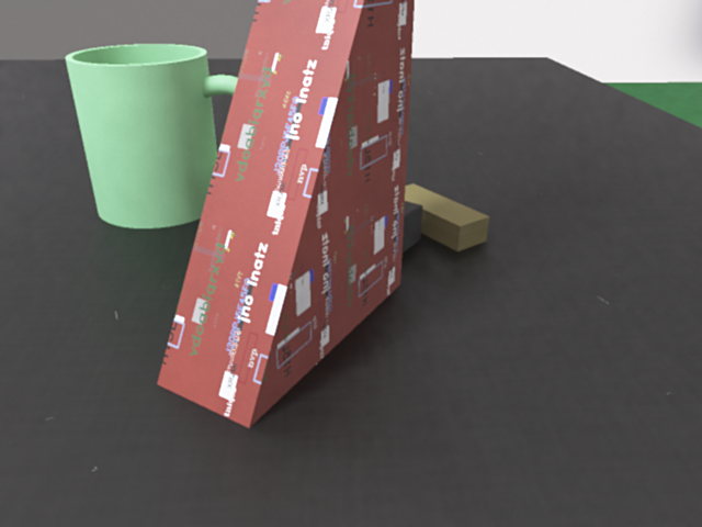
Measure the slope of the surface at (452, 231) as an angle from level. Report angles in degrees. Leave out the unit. 89
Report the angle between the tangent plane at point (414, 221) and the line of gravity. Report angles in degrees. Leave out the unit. 0
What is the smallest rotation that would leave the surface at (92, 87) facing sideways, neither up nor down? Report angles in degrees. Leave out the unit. 0
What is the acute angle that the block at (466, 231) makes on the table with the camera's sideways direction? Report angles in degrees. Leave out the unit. 54
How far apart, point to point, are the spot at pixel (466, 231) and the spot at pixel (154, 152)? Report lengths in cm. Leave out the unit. 16.7
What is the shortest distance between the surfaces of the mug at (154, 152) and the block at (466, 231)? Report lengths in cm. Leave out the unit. 6.8
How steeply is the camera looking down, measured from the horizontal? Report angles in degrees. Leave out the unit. 28
